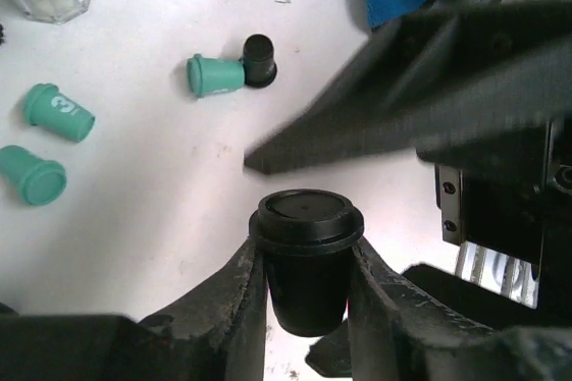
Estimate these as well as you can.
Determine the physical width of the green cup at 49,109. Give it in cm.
2.7 cm
